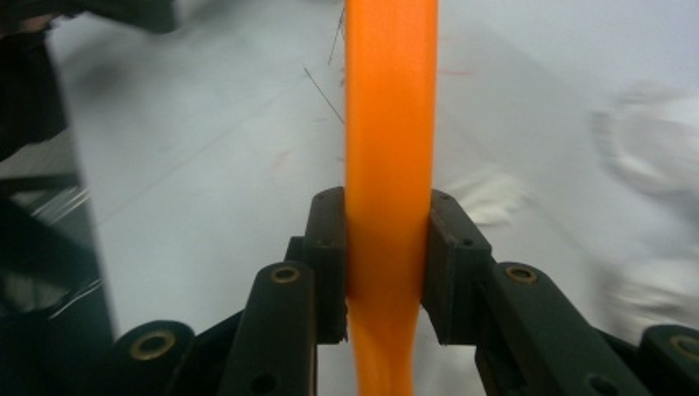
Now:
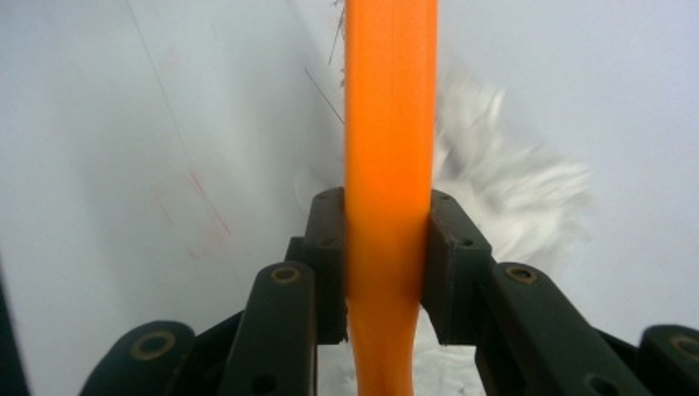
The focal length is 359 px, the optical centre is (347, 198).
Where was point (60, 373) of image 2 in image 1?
out of view
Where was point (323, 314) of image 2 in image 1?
on the gripper
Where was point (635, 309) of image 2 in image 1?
out of view
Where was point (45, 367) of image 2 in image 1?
out of view
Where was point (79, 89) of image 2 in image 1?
[196, 211]
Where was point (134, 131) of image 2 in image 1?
[254, 244]
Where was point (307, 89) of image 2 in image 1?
[441, 151]
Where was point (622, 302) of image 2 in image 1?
out of view
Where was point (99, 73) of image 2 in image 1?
[213, 190]
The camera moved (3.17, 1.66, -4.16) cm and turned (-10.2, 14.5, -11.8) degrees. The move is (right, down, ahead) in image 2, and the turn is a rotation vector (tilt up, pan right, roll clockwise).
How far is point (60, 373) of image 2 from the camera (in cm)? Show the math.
Match in image 1: out of view, so can't triangulate
Estimated depth ≈ 17.2 cm
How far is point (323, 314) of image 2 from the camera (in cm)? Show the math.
Match in image 1: it moves with the camera, so can't triangulate
Estimated depth ≈ 7.8 cm
